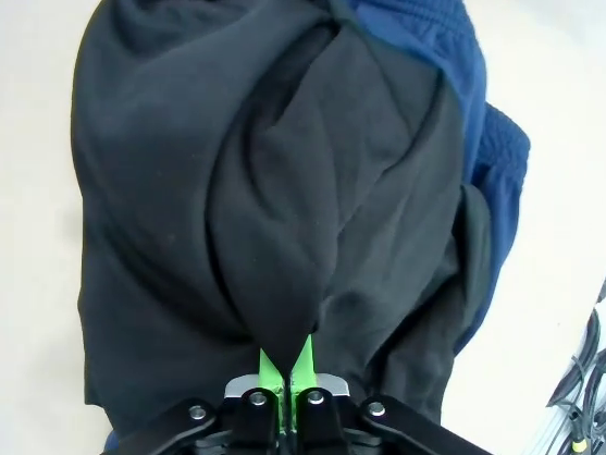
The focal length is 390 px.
Query: Along the viewing direction, how far away is the point at x=406, y=268? (in centimetres)
Result: About 16.9 centimetres from the camera.
Query: the depth at the point at x=135, y=299? (in centimetres)
Result: That's 15.3 centimetres.
Query: Check the photo: how much farther is the point at x=502, y=74 than the point at x=446, y=68? (in centimetres)
Result: 5.6 centimetres, approximately.
Query: Distance of the point at x=452, y=167 from the lens? (in centimetres)
Result: I'd estimate 17.4 centimetres.
